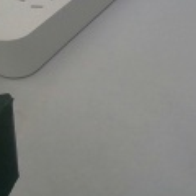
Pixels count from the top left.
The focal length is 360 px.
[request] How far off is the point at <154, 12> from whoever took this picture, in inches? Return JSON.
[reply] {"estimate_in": 11.0}
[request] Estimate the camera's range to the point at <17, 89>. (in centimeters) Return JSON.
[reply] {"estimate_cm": 22.3}
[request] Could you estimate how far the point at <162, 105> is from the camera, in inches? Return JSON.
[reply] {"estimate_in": 8.5}
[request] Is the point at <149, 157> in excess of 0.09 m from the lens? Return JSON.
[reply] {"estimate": true}
